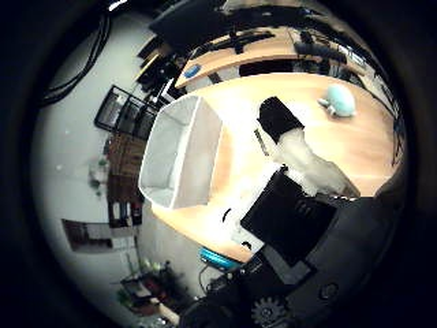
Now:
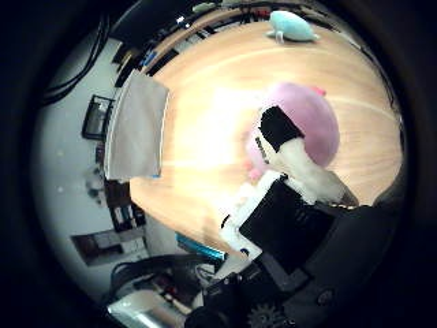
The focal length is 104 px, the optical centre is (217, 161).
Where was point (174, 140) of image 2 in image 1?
[229, 177]
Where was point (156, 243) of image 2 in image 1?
[147, 244]
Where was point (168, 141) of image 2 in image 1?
[222, 176]
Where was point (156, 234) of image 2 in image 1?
[150, 235]
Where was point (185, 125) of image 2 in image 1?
[243, 168]
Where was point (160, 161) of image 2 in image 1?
[209, 191]
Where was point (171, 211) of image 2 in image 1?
[215, 235]
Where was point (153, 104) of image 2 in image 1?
[212, 137]
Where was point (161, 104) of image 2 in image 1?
[217, 137]
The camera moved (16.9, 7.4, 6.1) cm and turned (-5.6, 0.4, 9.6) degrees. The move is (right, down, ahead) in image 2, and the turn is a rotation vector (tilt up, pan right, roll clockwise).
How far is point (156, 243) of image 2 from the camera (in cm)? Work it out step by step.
In image 1: (147, 244)
Lens distortion: too large to triangulate
Depth by eye: about 180.1 cm
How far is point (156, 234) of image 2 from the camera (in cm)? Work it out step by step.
In image 1: (150, 235)
Lens distortion: too large to triangulate
Depth by eye: about 176.7 cm
